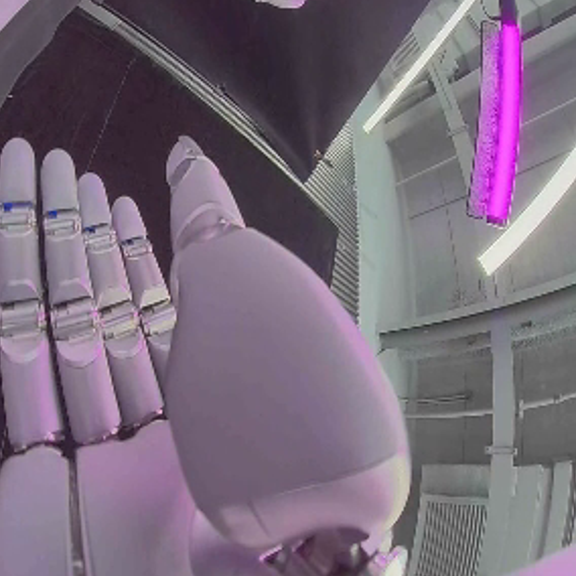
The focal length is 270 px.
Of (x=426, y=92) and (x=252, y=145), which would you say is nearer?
(x=252, y=145)

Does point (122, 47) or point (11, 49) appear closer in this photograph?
point (11, 49)

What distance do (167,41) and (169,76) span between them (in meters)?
0.262

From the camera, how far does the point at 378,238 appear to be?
260.7cm

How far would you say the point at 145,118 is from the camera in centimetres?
75.5

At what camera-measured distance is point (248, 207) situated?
1.073 m

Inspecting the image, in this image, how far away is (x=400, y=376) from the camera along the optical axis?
9.193 ft

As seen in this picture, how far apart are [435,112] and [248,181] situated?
10.457ft

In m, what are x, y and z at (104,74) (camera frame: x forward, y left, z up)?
(0.649, 0.585, 0.575)

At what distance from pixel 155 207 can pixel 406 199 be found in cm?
315.3

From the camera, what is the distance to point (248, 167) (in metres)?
1.096

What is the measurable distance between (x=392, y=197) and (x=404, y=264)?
0.616 meters

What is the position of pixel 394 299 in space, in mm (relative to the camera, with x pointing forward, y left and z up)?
(2713, -1073, -102)

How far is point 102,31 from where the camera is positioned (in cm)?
63.3

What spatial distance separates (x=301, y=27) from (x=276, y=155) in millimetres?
560

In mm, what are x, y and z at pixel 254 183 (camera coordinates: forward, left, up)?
(1114, 134, 352)

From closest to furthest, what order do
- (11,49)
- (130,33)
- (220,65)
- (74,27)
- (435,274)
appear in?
1. (11,49)
2. (74,27)
3. (130,33)
4. (220,65)
5. (435,274)

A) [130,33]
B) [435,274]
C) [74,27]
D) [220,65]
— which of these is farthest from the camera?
[435,274]

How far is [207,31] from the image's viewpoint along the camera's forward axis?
944 millimetres

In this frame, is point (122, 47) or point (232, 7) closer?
point (122, 47)

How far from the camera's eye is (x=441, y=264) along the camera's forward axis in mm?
2824

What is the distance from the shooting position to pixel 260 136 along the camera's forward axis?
1.334 m

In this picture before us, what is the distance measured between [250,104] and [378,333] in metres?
1.845
